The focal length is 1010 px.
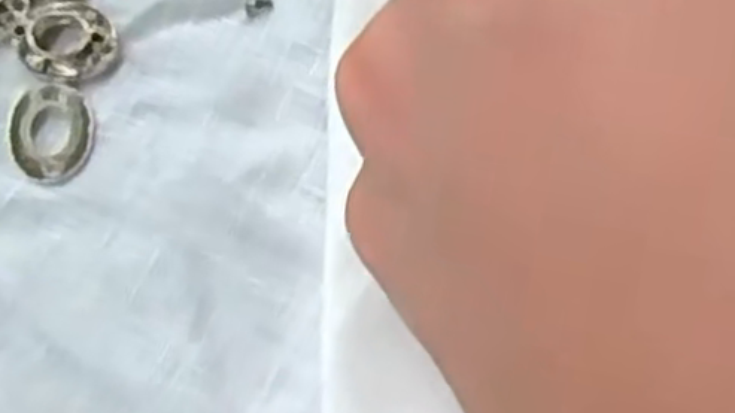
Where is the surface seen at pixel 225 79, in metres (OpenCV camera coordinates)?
(-0.024, -0.022, 0.177)

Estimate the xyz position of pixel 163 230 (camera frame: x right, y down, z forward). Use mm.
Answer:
(-33, 4, 169)

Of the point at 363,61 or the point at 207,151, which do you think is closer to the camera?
the point at 363,61

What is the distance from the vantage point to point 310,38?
0.178 m

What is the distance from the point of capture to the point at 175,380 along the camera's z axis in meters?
0.165

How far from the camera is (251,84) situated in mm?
177

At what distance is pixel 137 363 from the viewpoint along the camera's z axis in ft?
0.541

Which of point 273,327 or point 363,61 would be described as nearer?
point 363,61

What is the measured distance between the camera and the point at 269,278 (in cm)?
16.8

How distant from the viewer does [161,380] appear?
0.165 meters

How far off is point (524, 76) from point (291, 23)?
3.47 inches

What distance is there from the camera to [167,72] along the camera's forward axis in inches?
7.03

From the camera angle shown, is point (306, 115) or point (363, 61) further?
point (306, 115)

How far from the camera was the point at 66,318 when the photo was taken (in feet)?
0.550

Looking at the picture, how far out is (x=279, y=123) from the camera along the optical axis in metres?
0.174

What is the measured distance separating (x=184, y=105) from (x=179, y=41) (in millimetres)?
12

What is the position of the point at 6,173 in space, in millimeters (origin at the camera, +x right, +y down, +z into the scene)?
(-60, -5, 174)

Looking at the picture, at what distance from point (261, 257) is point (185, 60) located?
0.125 feet

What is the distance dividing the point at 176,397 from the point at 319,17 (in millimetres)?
69
